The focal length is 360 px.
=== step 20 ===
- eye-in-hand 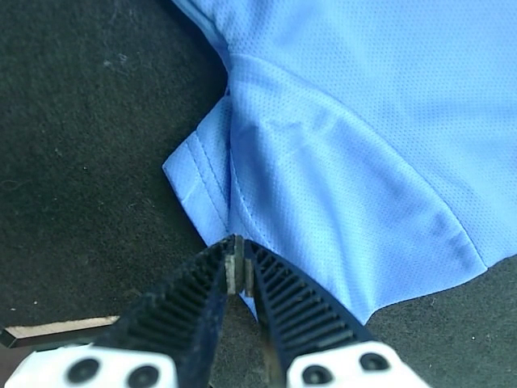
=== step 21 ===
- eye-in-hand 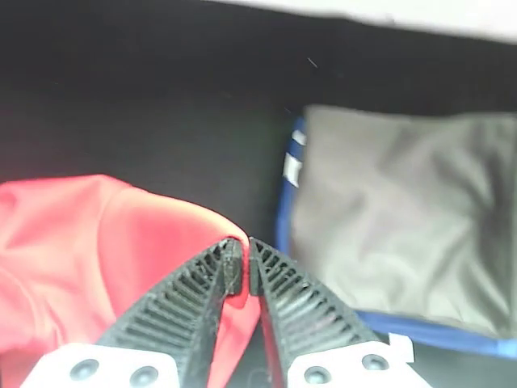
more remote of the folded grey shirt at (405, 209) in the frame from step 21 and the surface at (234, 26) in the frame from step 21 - The surface at (234, 26) in the frame from step 21.
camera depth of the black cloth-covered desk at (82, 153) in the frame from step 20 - 14.7 centimeters.
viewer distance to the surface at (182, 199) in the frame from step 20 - 14.6 centimeters.
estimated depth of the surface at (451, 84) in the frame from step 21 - 35.3 centimeters.
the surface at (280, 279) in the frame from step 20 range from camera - 10.7 centimeters.
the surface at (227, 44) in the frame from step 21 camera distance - 34.4 centimeters.
